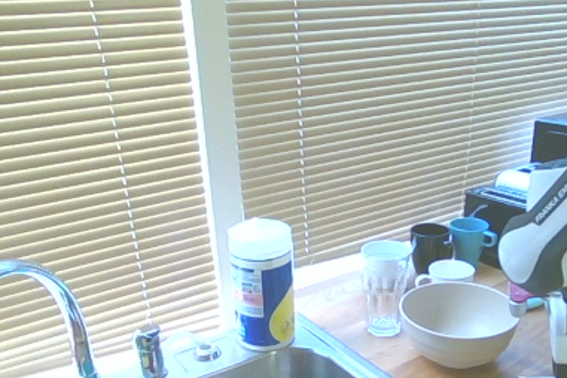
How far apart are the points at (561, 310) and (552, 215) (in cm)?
20.1
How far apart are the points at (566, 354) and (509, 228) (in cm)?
20.5
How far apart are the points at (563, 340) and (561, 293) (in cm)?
6.0
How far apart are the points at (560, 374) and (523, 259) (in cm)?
27.5
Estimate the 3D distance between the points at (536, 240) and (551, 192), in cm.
5.9
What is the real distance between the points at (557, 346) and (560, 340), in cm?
0.9
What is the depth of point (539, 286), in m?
0.675
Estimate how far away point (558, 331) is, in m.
0.763
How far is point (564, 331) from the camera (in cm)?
76.0
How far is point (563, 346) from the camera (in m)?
0.766
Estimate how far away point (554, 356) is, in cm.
77.6
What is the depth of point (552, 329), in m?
0.767
